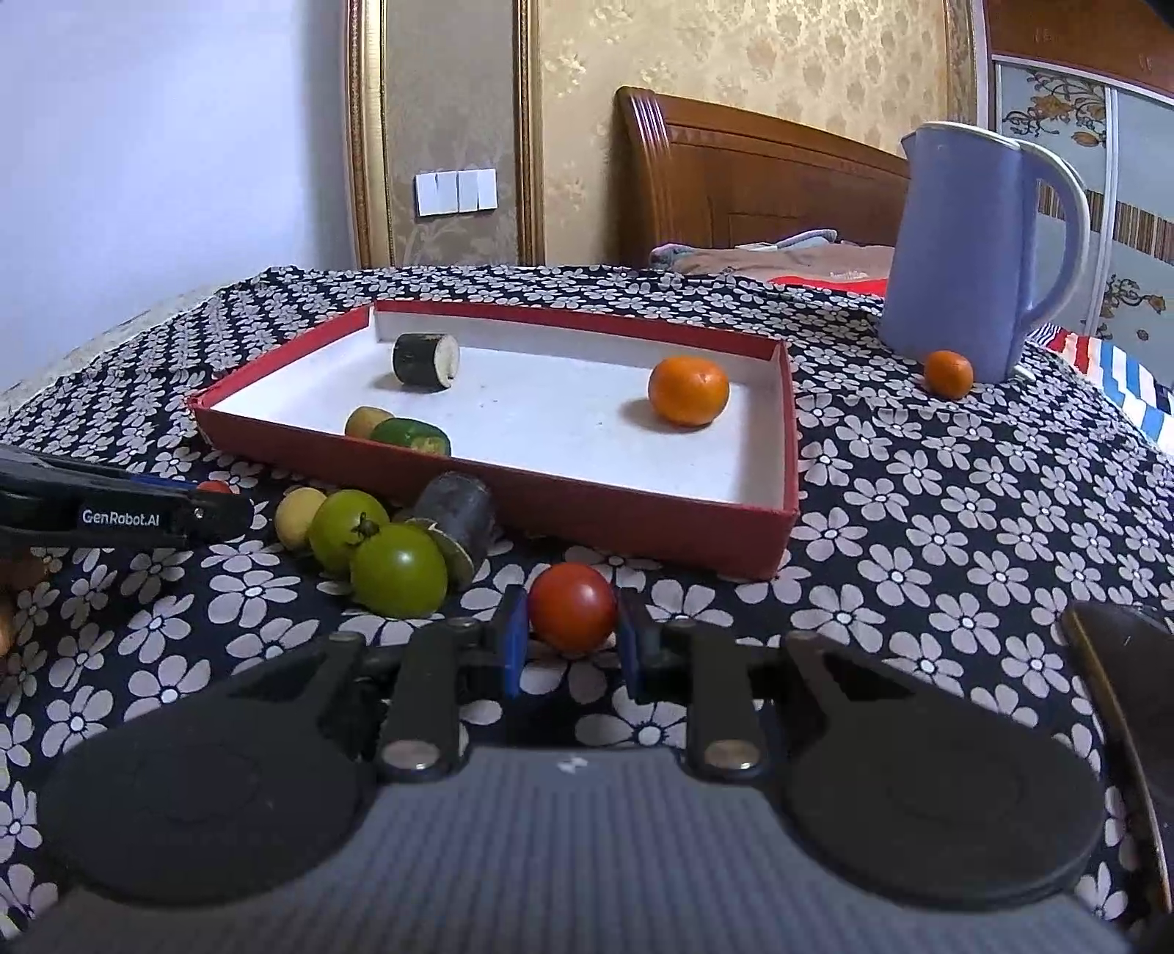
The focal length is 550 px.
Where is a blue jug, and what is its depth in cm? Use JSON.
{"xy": [976, 249], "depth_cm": 35.3}
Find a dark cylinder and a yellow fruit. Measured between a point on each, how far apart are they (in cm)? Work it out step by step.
Dark cylinder: at (456, 519), depth ≈ 19.4 cm
Yellow fruit: at (299, 517), depth ≈ 21.3 cm
Offset in the image plane ≈ 7.4 cm
Depth offset = 21.3 - 19.4 = 1.9 cm
Straight-line distance = sqrt(offset in the image plane^2 + depth offset^2) = sqrt(7.4^2 + 1.9^2) = 7.6 cm
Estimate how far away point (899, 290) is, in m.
0.43
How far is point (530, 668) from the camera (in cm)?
16.1
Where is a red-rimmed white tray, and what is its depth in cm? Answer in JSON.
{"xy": [763, 543], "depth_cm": 19.0}
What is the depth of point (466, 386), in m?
0.35
